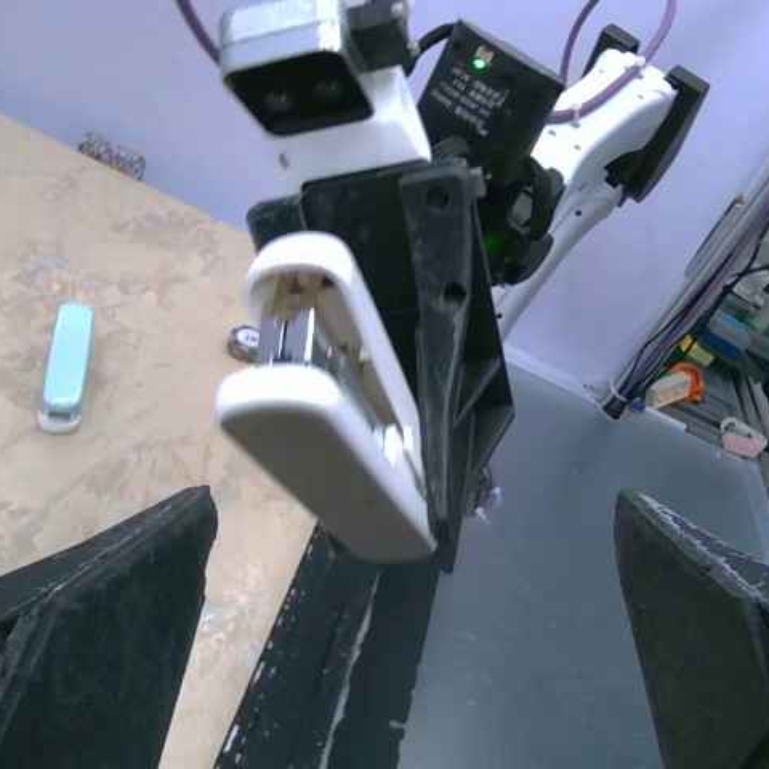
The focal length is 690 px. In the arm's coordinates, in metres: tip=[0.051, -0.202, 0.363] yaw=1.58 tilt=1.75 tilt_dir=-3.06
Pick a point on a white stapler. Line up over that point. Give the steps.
White stapler: pixel (326, 399)
Spot straight below the gripper: below the picture
Gap right in the picture ≈ -0.025 m
Gap up in the picture ≈ 0.012 m
Picture right, in the arm's axes = (cos(yaw), sin(yaw)) = (cos(1.58), sin(1.58)) = (-0.009, 1.000)
Picture up, in the arm's axes = (-sin(yaw), cos(yaw)) = (-1.000, -0.009)
Move = gap right × picture right + gap up × picture up = -0.025 × (-0.009, 1.000) + 0.012 × (-1.000, -0.009) = (-0.012, -0.025) m
Goal = tip + move = (0.051, -0.202) + (-0.012, -0.025) = (0.039, -0.227) m
Distance to move = √((-0.012)² + (-0.025)²) = 0.028 m
Lined up before the move (within 0.02 m)? 0.028 ≥ 0.02, so no
